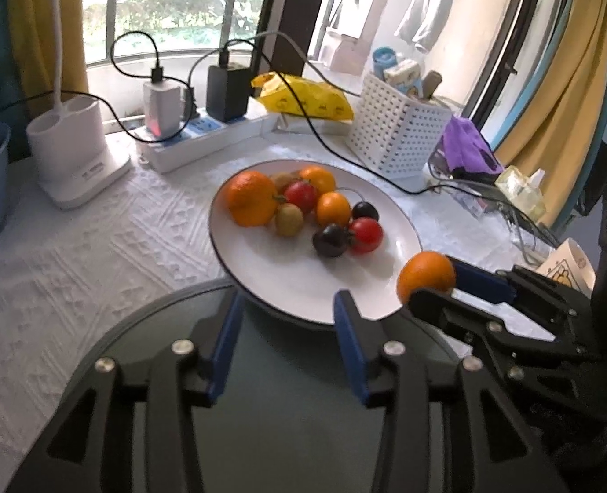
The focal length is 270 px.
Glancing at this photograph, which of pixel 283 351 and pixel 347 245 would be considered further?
pixel 347 245

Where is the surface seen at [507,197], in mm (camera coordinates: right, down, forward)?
(352, -76, 359)

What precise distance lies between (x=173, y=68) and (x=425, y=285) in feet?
5.414

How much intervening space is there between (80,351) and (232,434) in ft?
0.365

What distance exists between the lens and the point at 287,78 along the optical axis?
31.6 cm

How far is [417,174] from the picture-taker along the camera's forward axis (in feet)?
1.178

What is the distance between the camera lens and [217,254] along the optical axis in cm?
16.2

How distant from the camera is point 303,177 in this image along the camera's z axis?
0.795 ft

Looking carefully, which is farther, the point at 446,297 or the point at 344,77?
the point at 344,77

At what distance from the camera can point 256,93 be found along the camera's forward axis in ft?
1.207

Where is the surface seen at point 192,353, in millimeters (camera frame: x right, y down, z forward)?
(-34, 34, 75)

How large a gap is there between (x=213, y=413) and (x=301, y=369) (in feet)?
0.206

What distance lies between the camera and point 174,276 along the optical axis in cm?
18.1

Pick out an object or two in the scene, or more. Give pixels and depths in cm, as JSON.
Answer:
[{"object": "white plate", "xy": [288, 281], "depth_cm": 19.7}, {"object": "dark plum", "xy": [330, 240], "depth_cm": 20.2}, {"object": "red tomato", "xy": [367, 235], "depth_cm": 21.3}]

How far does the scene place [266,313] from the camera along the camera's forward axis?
182 millimetres

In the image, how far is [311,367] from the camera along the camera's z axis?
0.541 feet

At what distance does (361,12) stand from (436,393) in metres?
2.281
